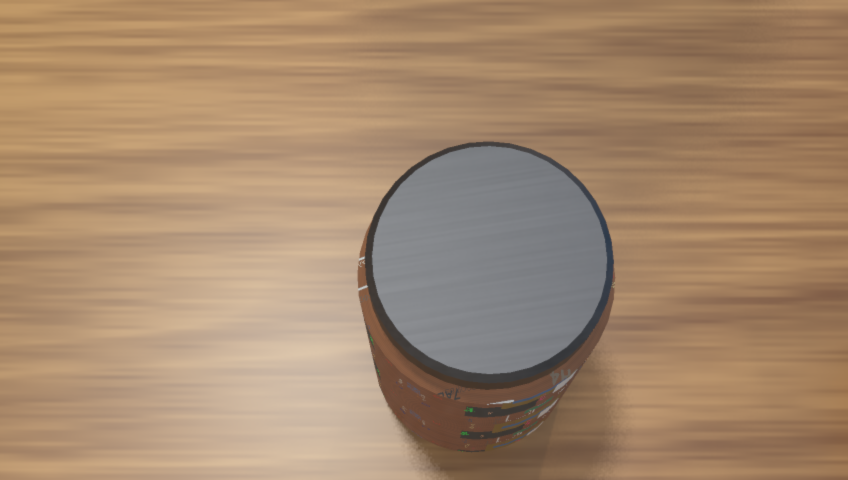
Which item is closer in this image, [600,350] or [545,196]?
[545,196]

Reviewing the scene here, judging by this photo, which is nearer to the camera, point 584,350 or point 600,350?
point 584,350

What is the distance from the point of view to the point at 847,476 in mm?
473

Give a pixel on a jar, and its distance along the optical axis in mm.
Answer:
(483, 292), 341 mm

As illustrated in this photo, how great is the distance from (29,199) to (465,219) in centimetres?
21.8

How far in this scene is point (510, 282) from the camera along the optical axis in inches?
13.45

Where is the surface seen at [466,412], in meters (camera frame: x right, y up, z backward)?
(0.012, -0.047, -0.373)

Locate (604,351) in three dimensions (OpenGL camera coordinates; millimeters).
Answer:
(64, -40, -484)

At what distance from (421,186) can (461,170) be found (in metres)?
0.011

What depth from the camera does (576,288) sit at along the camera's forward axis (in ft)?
1.120

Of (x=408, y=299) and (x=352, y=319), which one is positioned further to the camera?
(x=352, y=319)

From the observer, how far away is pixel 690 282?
0.490 m

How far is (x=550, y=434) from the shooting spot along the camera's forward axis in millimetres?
477

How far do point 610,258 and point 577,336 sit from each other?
0.022 meters

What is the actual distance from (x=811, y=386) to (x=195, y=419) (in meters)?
0.218

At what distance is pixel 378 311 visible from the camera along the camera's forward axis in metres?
0.341

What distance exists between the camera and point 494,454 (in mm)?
475

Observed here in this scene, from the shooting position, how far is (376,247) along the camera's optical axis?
1.129 feet
